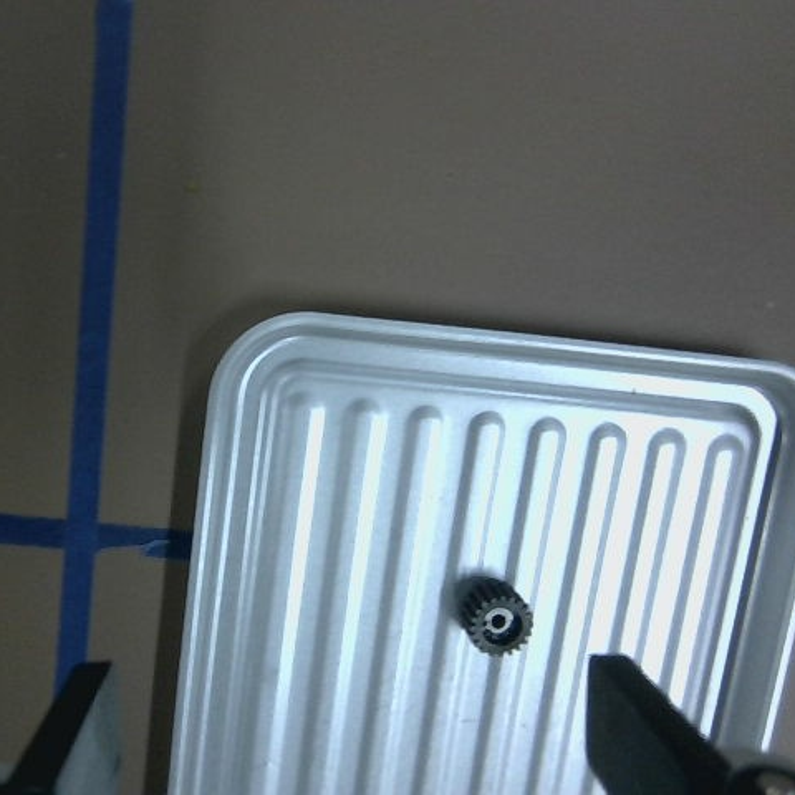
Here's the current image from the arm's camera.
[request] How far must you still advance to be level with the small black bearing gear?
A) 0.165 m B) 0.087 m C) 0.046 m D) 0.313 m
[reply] B)
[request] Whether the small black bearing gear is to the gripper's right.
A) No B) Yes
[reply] B)
